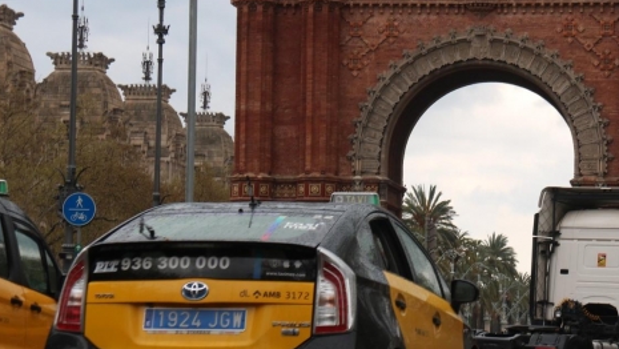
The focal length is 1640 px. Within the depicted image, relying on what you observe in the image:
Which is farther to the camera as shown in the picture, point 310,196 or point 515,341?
point 310,196

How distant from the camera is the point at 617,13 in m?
48.7

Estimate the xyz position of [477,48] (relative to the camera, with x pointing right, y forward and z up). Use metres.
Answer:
(5.04, 49.20, 3.78)

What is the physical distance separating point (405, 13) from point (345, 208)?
132 ft

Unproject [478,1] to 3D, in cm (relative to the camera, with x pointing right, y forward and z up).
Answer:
(508, 4921, 518)

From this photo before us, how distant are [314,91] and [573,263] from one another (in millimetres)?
22604

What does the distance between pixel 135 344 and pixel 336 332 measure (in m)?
1.11

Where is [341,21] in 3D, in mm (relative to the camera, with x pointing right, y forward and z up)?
(972, 49905, 4633)

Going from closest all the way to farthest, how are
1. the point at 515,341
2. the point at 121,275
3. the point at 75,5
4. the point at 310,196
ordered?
the point at 121,275, the point at 515,341, the point at 75,5, the point at 310,196

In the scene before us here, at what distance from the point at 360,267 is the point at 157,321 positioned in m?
1.22

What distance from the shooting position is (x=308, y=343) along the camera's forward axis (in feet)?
29.4

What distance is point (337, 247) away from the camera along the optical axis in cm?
935

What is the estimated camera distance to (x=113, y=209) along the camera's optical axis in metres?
69.9

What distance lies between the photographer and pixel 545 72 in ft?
161

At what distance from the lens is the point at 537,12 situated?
161 ft

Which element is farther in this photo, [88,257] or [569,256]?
[569,256]

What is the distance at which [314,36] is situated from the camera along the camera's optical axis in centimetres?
4933

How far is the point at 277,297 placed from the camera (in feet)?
29.6

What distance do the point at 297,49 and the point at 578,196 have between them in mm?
23300

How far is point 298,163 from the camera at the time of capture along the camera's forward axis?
49760 mm

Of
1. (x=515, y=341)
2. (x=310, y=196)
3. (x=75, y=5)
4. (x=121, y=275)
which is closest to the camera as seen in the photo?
(x=121, y=275)

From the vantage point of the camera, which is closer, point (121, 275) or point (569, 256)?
point (121, 275)

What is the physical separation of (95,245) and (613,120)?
40629 millimetres
